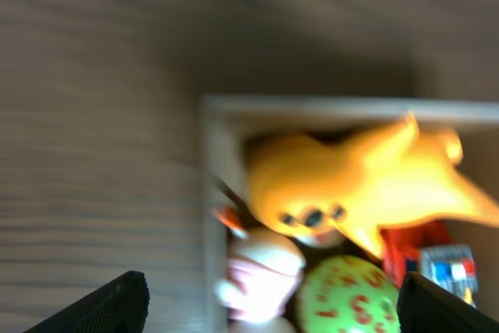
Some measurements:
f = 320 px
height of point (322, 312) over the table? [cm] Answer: 6.1
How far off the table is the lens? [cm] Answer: 24.3
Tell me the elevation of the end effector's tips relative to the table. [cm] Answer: 14.9
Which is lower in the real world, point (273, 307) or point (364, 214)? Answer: point (273, 307)
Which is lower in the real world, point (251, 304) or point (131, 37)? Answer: point (131, 37)
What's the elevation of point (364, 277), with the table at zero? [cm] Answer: 5.9
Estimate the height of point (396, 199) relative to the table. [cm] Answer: 7.6
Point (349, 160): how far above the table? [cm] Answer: 7.2
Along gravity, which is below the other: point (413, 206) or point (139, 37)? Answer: point (139, 37)
